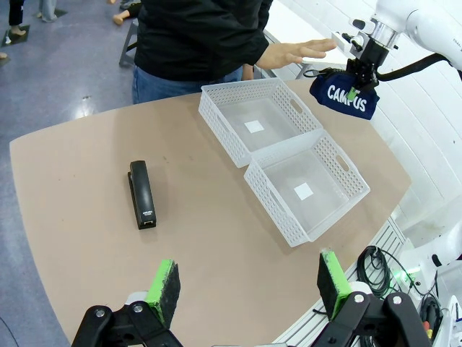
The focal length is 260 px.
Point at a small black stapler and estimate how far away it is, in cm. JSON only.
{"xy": [138, 180], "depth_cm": 42.7}
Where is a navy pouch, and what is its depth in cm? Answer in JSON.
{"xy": [330, 88], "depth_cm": 54.7}
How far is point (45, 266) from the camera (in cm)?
33.4
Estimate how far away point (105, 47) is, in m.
1.899
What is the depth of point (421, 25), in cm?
36.2
